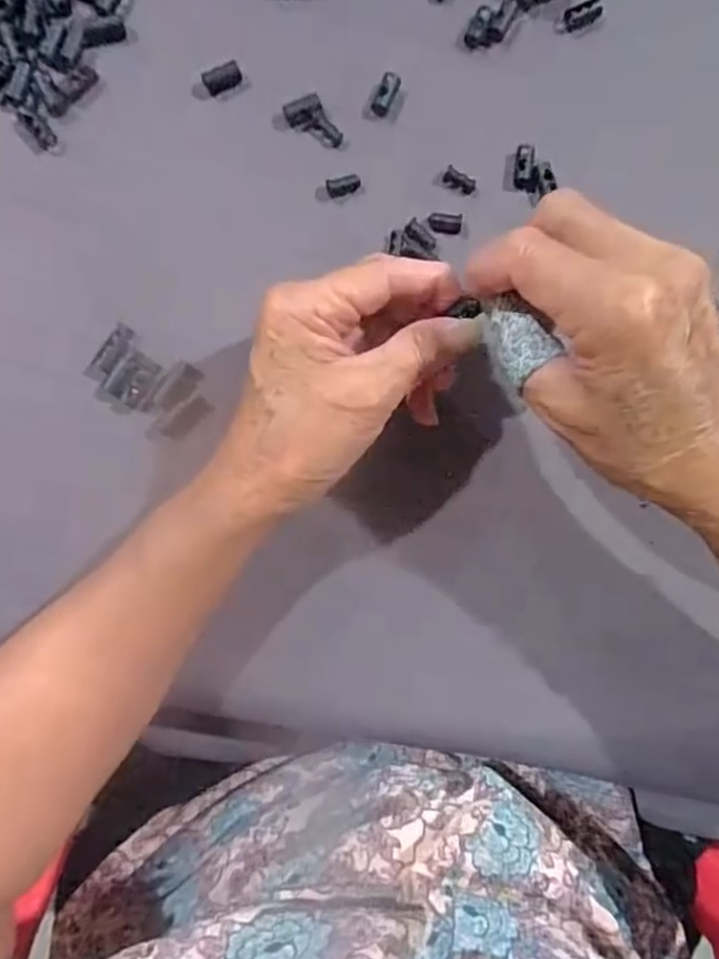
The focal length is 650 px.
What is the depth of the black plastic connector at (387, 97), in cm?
32.2
